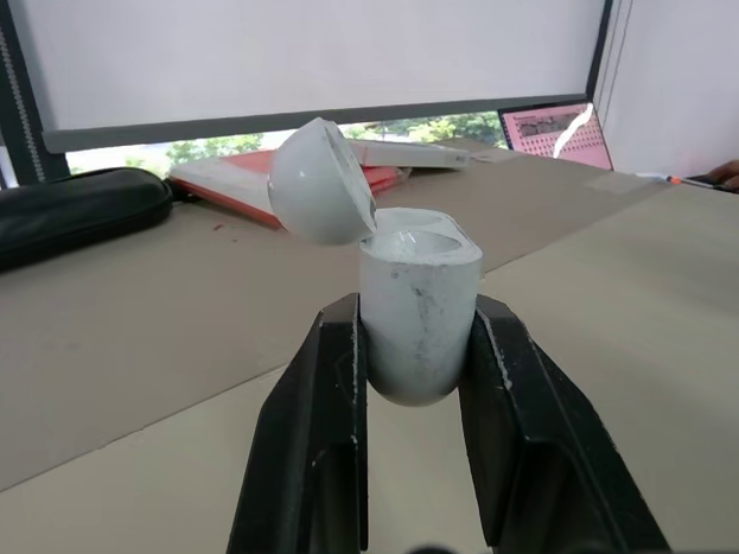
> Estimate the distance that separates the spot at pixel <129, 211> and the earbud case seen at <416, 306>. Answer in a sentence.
They're about 41 cm apart.
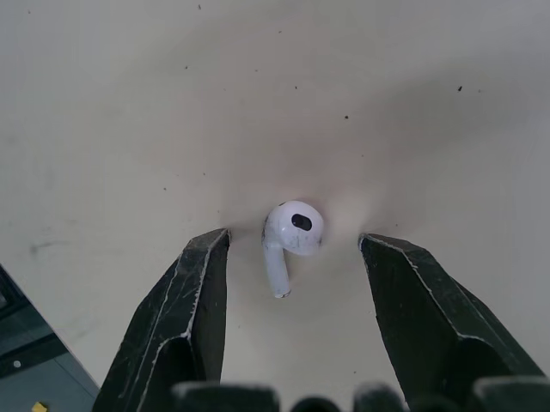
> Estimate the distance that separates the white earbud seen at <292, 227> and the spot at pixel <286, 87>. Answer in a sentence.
They're about 4 cm apart.
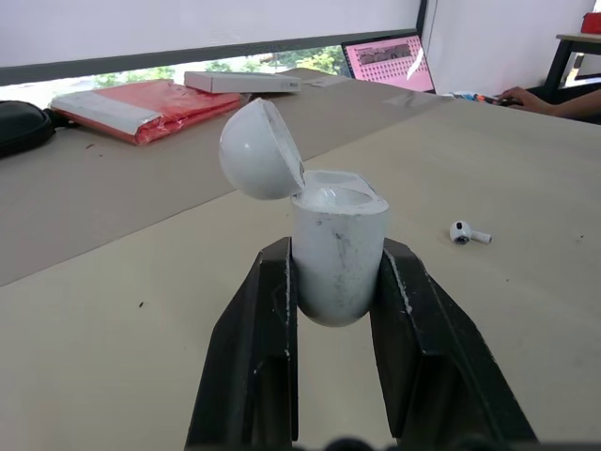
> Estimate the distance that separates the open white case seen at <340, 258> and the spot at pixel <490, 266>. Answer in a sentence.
They're about 18 cm apart.
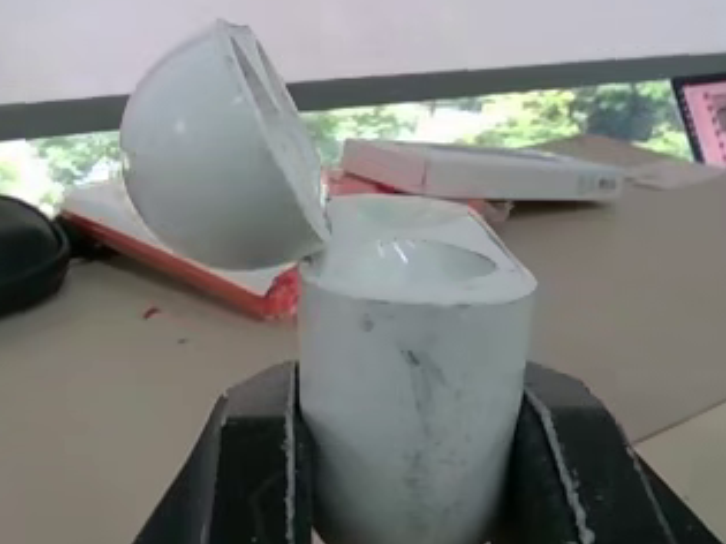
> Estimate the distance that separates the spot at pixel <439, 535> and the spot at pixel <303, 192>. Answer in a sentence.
They're about 3 cm apart.
